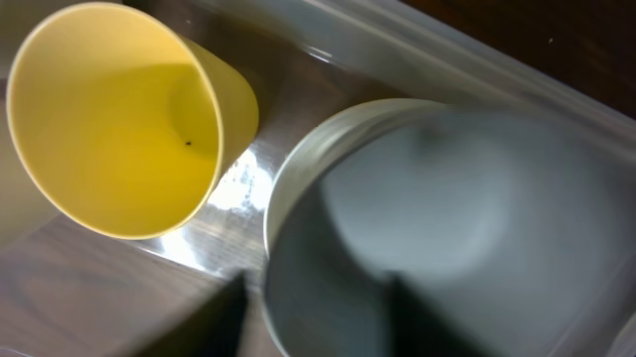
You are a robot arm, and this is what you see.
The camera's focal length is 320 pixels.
What is the remaining forward travel for the fingers to reach the yellow cup at (x=133, y=109), in centimeters?
roughly 8.7 cm
What is the two-direction offset between the gripper axis and the yellow cup at (x=133, y=109), in centimeters?
9.1 cm to the left / 3.5 cm up
